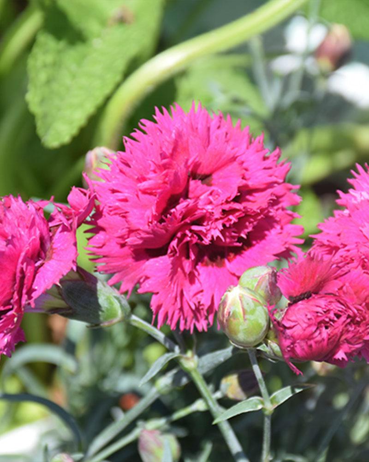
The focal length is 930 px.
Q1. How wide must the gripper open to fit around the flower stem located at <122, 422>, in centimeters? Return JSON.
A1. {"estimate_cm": 0.2}

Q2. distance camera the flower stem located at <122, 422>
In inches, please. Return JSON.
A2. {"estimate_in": 8.2}

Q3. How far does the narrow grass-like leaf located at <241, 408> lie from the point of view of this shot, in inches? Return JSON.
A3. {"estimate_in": 7.1}

